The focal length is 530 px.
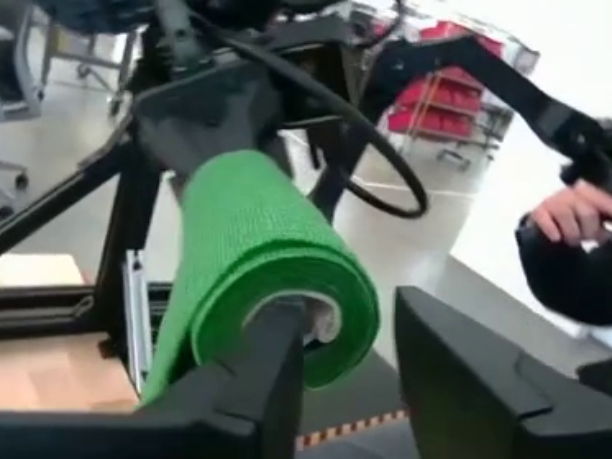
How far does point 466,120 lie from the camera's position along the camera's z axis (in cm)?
551.5

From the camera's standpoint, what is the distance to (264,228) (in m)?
0.118

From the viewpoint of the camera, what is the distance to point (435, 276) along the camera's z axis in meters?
3.276

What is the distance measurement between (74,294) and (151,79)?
462 mm

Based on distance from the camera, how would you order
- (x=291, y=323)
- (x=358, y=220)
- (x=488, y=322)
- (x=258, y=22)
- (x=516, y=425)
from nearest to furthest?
(x=516, y=425), (x=291, y=323), (x=258, y=22), (x=488, y=322), (x=358, y=220)

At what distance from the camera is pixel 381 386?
1999 mm

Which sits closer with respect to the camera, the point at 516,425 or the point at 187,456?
the point at 187,456

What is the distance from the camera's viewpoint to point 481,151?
5.536 meters

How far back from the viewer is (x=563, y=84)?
3.011 m

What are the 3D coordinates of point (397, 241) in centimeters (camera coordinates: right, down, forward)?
(61.9, 8.2, 362.3)

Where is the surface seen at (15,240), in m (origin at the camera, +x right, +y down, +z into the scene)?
(-0.283, 0.010, 0.509)

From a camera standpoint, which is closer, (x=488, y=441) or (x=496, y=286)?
(x=488, y=441)

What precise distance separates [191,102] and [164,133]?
0.057 feet

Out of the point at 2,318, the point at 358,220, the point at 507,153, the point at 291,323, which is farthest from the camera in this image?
the point at 358,220

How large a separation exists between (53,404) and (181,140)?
0.394m

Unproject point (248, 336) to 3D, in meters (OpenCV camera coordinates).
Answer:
(-0.009, 0.016, 0.080)

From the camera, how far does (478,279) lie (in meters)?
3.442

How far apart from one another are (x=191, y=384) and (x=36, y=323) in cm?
58.4

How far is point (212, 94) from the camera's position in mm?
227

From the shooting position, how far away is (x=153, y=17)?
8.87 inches

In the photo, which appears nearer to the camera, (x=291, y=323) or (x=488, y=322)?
(x=291, y=323)

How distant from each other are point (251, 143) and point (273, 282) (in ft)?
0.425

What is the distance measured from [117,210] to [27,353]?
176mm
